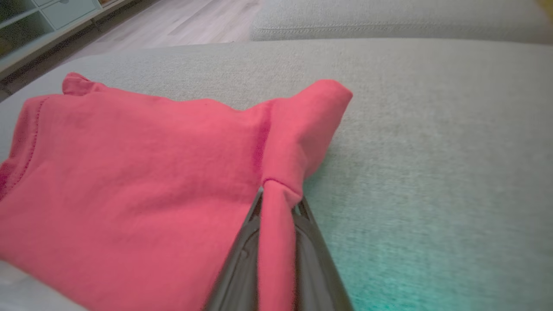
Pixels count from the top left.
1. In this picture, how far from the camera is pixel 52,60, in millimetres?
Along the camera's viewing axis, pixel 52,60 is 1564 millimetres out.
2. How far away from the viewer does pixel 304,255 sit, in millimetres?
The z-distance from the camera to pixel 304,255 is 65 millimetres.
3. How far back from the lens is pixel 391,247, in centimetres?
From the lens, pixel 391,247 is about 9.5 centimetres away.
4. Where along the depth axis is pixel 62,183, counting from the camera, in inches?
Seen from the camera, pixel 62,183 lies at a depth of 4.6 inches.
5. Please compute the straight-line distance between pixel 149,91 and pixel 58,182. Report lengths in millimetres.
The segment joining pixel 149,91 and pixel 58,182 has a length of 133 millimetres.
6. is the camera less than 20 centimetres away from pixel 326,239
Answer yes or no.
yes
